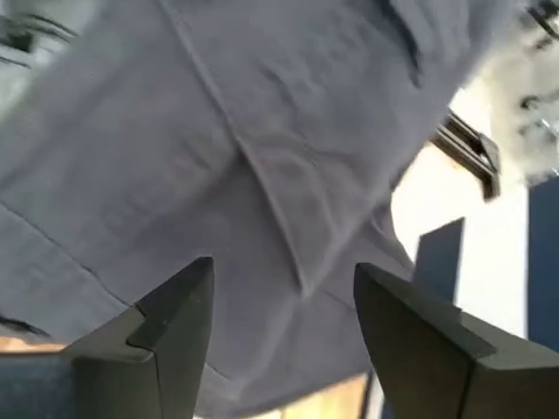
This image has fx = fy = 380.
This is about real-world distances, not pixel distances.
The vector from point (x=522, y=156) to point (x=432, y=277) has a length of 113 in.
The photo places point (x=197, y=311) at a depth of 3 in.
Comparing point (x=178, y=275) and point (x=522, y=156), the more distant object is point (x=522, y=156).
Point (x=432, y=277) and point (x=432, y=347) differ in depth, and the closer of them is point (x=432, y=347).
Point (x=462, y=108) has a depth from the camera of 27 in.
